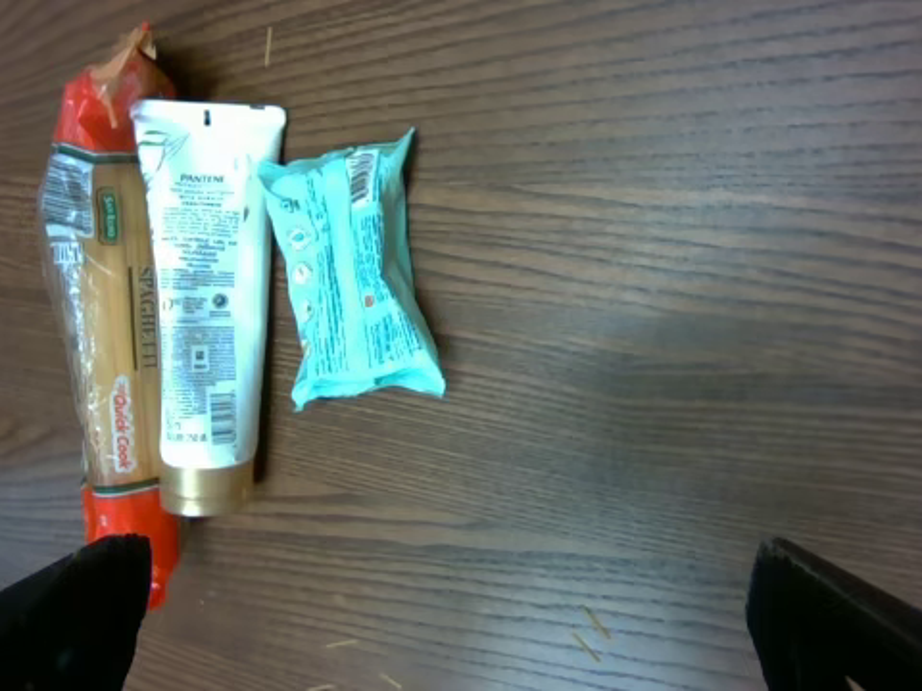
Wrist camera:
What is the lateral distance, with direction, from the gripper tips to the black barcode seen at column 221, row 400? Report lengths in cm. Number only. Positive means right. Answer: -11.5
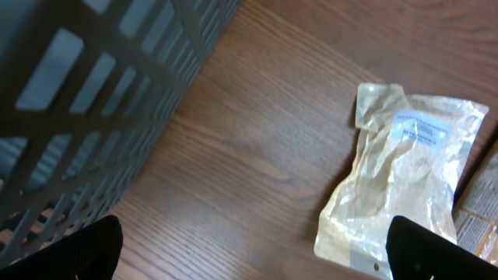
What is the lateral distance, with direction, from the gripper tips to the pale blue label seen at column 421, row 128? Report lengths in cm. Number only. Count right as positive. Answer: 19.2
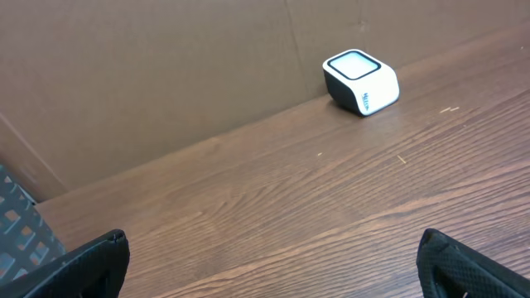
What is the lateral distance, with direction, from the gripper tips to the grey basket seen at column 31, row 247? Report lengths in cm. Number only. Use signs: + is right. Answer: -24.0
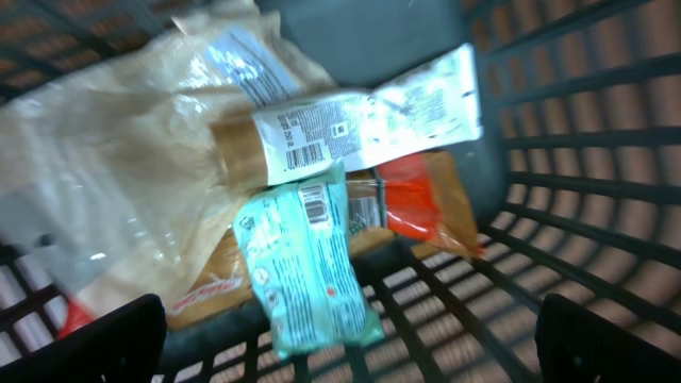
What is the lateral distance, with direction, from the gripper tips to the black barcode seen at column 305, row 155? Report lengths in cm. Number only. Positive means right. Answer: -2.3
